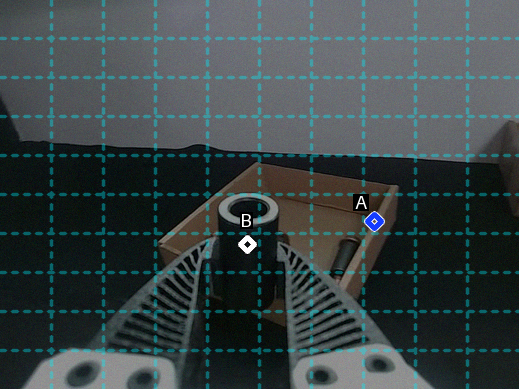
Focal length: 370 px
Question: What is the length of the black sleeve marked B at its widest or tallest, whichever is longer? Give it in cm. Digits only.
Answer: 4.1

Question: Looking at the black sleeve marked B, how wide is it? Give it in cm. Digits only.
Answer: 1.9

